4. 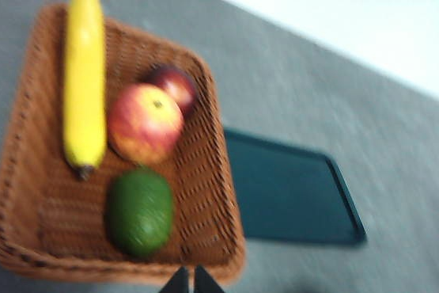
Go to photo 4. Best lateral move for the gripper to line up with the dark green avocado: left.
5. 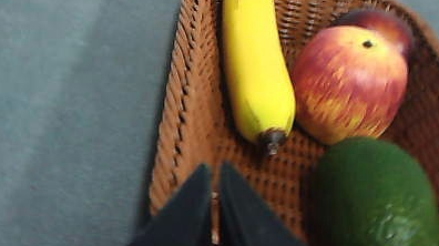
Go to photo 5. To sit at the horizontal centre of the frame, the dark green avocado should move left.
